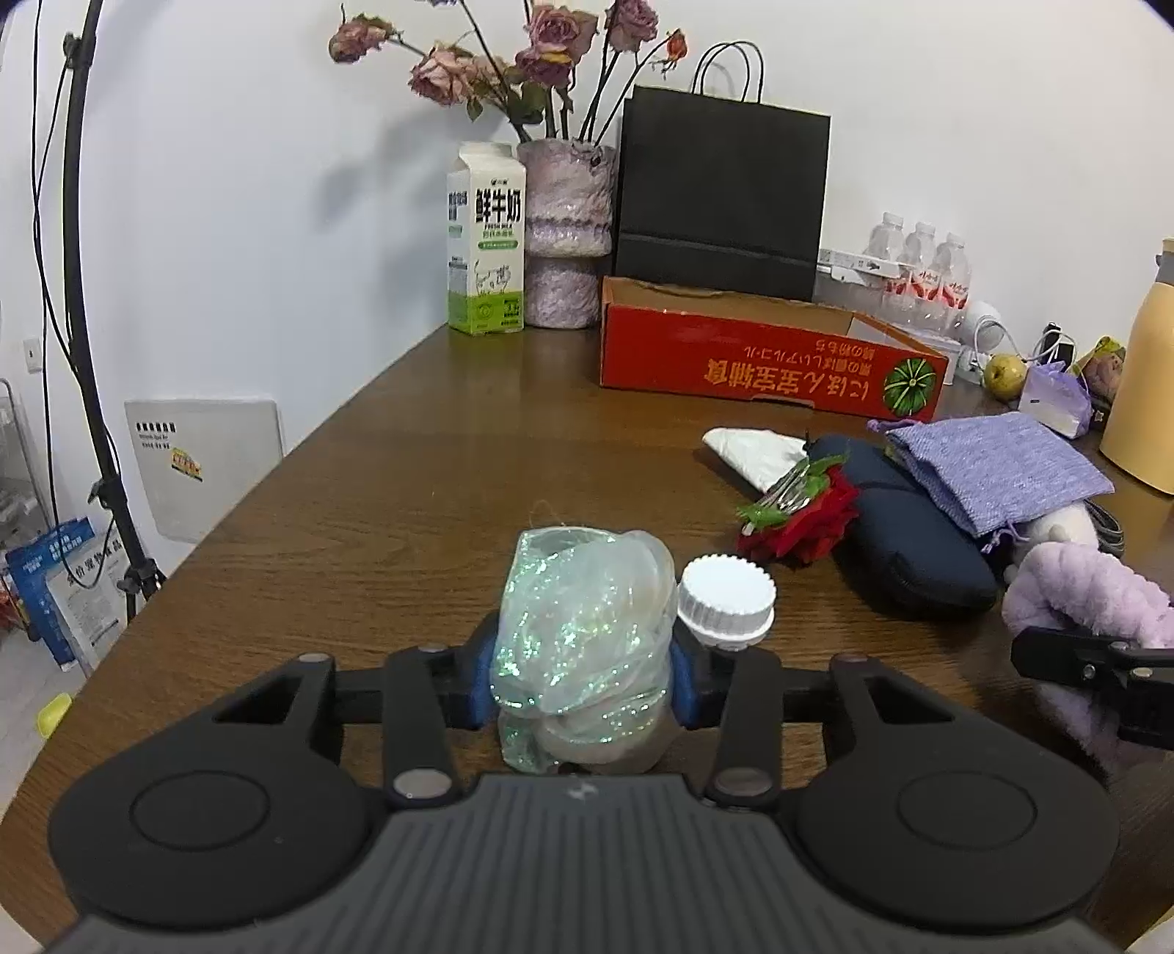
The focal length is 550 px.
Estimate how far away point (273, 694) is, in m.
0.081
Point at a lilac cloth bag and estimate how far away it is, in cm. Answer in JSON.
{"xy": [1000, 472], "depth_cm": 23.4}
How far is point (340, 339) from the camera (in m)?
0.790
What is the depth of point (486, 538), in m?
0.250
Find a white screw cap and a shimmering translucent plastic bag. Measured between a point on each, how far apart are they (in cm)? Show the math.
White screw cap: at (727, 594), depth ~ 19.6 cm
Shimmering translucent plastic bag: at (588, 601), depth ~ 12.6 cm
Gap in the image plane ~ 5.4 cm
Depth gap = 19.6 - 12.6 = 7.0 cm
Straight-line distance = sqrt(gap in the image plane**2 + depth gap**2) = sqrt(5.4**2 + 7.0**2) = 8.8 cm
